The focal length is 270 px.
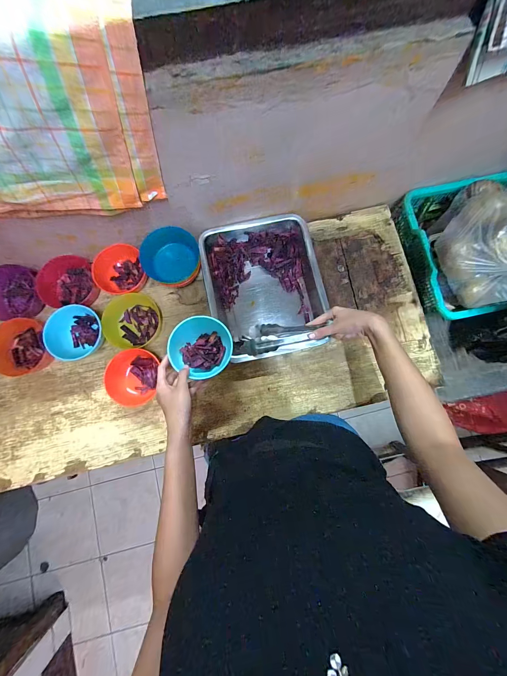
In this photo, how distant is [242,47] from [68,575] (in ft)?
5.577

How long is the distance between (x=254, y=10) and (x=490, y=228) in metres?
0.499

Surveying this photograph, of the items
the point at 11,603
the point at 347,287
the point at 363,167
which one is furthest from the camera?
the point at 11,603

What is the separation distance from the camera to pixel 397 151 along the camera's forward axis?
0.495 metres

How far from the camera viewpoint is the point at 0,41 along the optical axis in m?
0.249

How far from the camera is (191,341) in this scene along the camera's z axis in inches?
20.65

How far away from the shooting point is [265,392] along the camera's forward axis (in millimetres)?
573

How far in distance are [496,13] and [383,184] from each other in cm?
28.0

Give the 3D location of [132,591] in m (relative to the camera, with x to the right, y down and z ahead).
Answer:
(-0.511, 1.075, 1.141)

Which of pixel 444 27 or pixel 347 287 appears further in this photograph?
pixel 347 287

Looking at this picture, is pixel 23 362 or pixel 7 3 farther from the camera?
pixel 23 362

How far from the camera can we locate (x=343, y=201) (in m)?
0.606

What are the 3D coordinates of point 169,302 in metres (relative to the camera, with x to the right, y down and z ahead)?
(-0.185, -0.078, 0.592)

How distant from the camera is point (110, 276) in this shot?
58.9 cm

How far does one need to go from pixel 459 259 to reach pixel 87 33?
62.7 cm

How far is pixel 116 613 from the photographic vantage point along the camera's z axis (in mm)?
1093

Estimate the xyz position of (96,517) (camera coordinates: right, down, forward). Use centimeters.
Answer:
(-67.8, 77.5, 116.0)

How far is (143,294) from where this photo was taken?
591 millimetres

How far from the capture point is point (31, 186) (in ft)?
1.213

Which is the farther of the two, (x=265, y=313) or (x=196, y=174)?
(x=265, y=313)

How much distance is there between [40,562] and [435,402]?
1.591m

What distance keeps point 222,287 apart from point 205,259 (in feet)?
0.224

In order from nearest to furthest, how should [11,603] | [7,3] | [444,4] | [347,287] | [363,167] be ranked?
1. [7,3]
2. [444,4]
3. [363,167]
4. [347,287]
5. [11,603]
